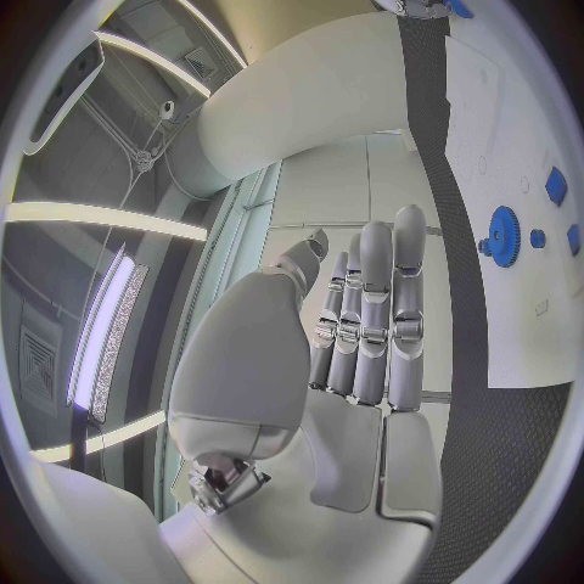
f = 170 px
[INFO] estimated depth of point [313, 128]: 3 ft.
